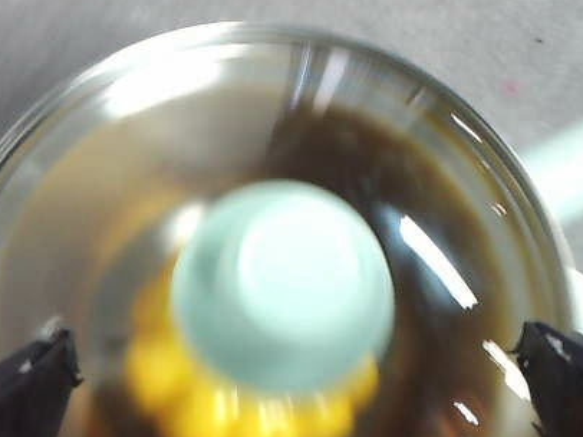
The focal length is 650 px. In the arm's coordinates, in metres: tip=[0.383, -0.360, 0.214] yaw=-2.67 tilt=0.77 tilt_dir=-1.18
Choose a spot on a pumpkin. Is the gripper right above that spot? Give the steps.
Pumpkin: at (218, 407)
Where the gripper would land: (302, 352)
Error right in the picture ≈ -0.017 m
Error up in the picture ≈ -0.008 m
Picture right, in the arm's axes = (cos(yaw), sin(yaw)) = (cos(-2.67), sin(-2.67)) = (-0.891, -0.454)
Picture up, in the arm's axes = (-sin(yaw), cos(yaw)) = (0.454, -0.891)
Move = error right × picture right + error up × picture up = -0.017 × (-0.891, -0.454) + (-0.008) × (0.454, -0.891) = (0.012, 0.015) m
Goal = tip + move = (0.383, -0.360) + (0.012, 0.015) = (0.395, -0.345) m
Distance to move = √(0.012² + 0.015²) = 0.019 m
Lined up (within 0.02 m)? 0.019 < 0.02, so yes
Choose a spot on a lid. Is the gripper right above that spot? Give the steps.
Lid: at (247, 278)
Where the gripper would land: (302, 352)
Error right in the picture ≈ -0.011 m
Error up in the picture ≈ 0.011 m
Picture right, in the arm's axes = (cos(yaw), sin(yaw)) = (cos(-2.67), sin(-2.67)) = (-0.891, -0.454)
Picture up, in the arm's axes = (-sin(yaw), cos(yaw)) = (0.454, -0.891)
Move = error right × picture right + error up × picture up = -0.011 × (-0.891, -0.454) + 0.011 × (0.454, -0.891) = (0.015, -0.005) m
Goal = tip + move = (0.383, -0.360) + (0.015, -0.005) = (0.398, -0.365) m
Distance to move = √(0.015² + (-0.005)²) = 0.016 m
Lined up (within 0.02 m)? 0.016 < 0.02, so yes
